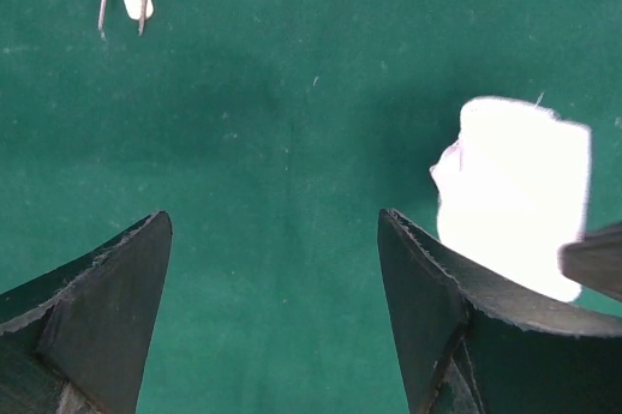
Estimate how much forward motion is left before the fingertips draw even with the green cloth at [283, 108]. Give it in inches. about 2.6 in
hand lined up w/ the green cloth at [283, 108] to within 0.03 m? yep
